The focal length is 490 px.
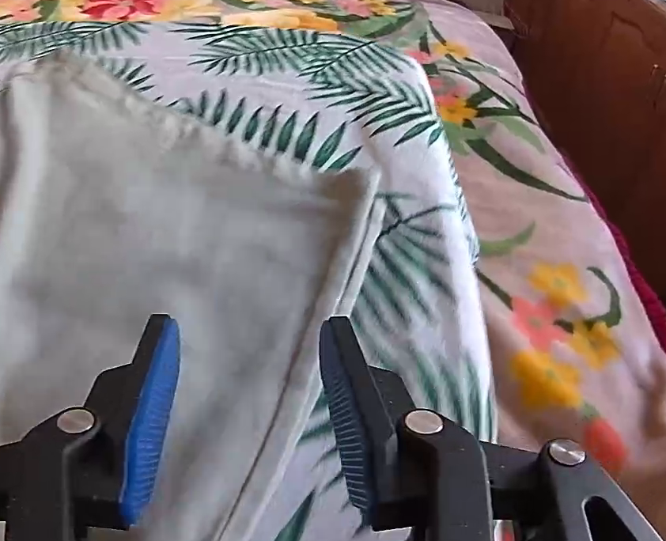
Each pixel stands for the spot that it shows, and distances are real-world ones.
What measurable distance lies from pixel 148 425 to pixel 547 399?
0.419 metres

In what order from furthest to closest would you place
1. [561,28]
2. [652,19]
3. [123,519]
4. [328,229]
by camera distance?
1. [561,28]
2. [652,19]
3. [328,229]
4. [123,519]

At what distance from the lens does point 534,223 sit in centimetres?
59.3

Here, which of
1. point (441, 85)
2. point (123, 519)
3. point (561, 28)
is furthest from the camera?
point (561, 28)

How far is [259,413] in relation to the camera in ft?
0.424

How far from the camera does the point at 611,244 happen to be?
1.909ft

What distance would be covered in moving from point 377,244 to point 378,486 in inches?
4.44

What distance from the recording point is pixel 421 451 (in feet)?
0.260

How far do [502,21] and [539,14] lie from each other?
196 mm

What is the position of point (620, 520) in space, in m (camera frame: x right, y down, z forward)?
(0.049, 0.041, 0.065)

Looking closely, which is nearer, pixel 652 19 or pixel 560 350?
pixel 560 350

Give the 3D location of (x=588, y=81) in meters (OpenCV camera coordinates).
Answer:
(0.869, -0.581, 1.433)

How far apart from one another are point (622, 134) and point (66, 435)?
1592 millimetres

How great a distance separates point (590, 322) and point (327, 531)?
0.468 metres

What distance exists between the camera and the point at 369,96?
25.7cm

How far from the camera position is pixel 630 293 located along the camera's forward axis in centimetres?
51.9

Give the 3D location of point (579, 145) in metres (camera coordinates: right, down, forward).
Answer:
(0.848, -0.390, 1.525)

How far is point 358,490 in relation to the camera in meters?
0.080

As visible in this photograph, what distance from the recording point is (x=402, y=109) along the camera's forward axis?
0.250 meters

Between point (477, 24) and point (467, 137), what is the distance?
56.8 cm

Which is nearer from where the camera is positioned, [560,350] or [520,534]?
[520,534]

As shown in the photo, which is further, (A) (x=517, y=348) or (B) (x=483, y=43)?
(B) (x=483, y=43)

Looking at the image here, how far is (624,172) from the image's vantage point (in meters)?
1.307
